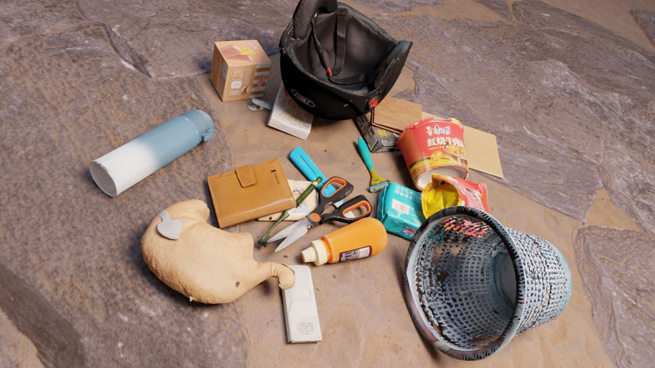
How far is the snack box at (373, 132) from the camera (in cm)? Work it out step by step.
Edges: (369, 112), (389, 151)
Real size: about 9.8 cm
Size in pixels = sqrt((389 - 369)^2 + (151 - 112)^2) = 44 px
Focal length: about 470 px
Distance = focal length * real size / size in pixels = 470 * 9.8 / 44 = 104.7 cm
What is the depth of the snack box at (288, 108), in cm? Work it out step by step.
Edges: (283, 84), (267, 124)
Real size: about 9.1 cm
Size in pixels = sqrt((283 - 267)^2 + (124 - 84)^2) = 43 px
Distance = focal length * real size / size in pixels = 470 * 9.1 / 43 = 99.5 cm
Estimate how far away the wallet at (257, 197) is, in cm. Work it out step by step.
Edges: (212, 204), (288, 182)
Real size: about 13.3 cm
Size in pixels = sqrt((288 - 212)^2 + (204 - 182)^2) = 79 px
Distance = focal length * real size / size in pixels = 470 * 13.3 / 79 = 79.1 cm
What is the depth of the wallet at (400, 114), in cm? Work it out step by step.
Edges: (375, 107), (420, 119)
Real size: about 10.2 cm
Size in pixels = sqrt((420 - 375)^2 + (119 - 107)^2) = 47 px
Distance = focal length * real size / size in pixels = 470 * 10.2 / 47 = 102.0 cm
